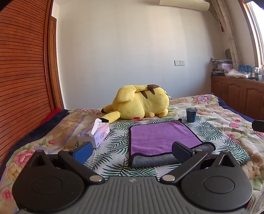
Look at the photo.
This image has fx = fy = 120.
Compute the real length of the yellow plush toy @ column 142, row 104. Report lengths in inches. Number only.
15.1

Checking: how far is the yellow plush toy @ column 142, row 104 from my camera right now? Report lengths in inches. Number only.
31.7

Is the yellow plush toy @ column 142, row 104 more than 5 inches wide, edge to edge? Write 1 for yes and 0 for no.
1

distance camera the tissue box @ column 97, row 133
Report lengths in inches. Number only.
19.1

